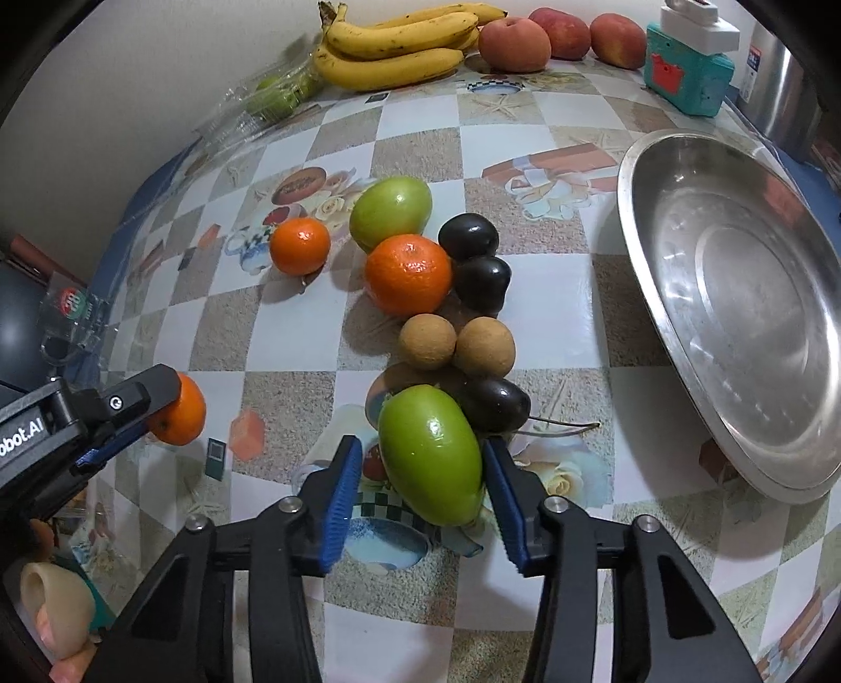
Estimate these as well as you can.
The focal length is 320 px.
<question>How wide is the smooth green oval fruit at (x=430, y=454), so I know how far to open the claw?
A: 1.4 inches B: 2.3 inches</question>
<answer>A</answer>
